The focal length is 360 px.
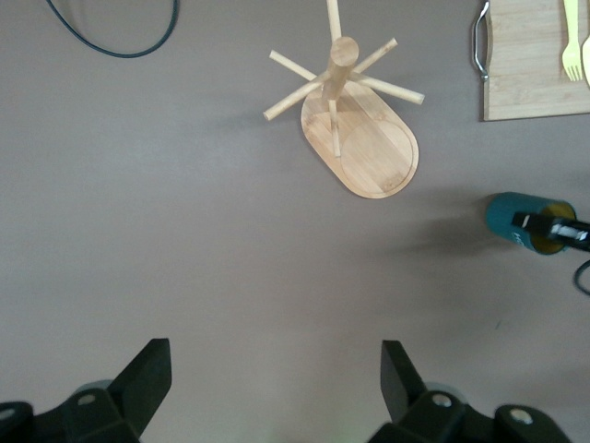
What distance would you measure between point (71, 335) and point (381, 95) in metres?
0.709

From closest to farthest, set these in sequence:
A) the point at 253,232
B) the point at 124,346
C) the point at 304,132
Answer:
the point at 304,132, the point at 253,232, the point at 124,346

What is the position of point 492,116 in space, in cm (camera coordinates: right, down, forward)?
(31.0, -17.3, 56.4)

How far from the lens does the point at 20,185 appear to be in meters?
0.625

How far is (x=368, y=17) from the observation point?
0.561m

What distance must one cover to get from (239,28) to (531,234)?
529mm

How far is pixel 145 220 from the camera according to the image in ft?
2.063

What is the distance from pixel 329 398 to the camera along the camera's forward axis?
0.677m

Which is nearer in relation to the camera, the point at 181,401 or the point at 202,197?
the point at 202,197

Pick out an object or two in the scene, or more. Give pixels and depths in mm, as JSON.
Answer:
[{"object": "cup", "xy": [501, 211], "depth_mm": 541}]

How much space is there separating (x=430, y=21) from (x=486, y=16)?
0.266 ft

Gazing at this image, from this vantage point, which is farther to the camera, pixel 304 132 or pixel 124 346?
pixel 124 346

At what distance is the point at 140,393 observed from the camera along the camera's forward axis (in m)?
0.122

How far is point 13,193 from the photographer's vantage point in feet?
2.060

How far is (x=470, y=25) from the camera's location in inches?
21.94

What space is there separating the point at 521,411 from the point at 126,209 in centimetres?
64.7

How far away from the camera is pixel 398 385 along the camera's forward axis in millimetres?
122

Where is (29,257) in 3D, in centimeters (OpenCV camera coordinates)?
(-49.1, 5.9, 64.7)
